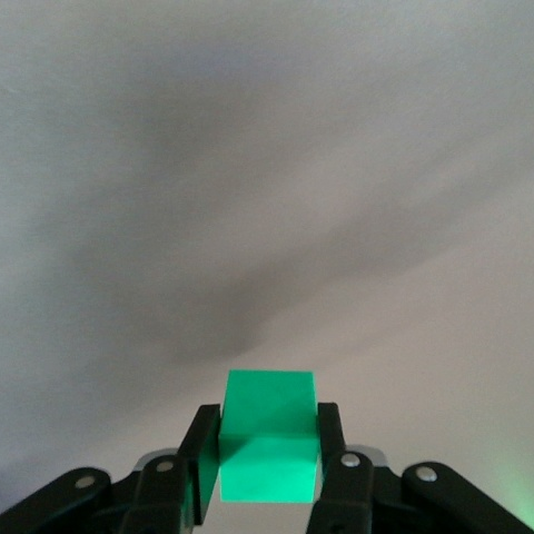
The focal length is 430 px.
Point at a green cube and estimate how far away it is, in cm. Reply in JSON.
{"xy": [269, 444], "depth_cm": 14.4}
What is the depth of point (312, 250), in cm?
23.9
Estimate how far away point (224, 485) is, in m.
0.15
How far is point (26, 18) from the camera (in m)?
0.17
